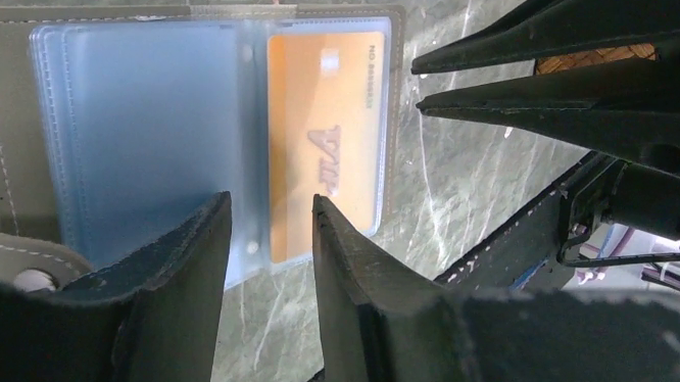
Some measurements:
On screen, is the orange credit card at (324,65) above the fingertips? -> yes
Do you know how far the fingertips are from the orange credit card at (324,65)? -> about 2.1 inches
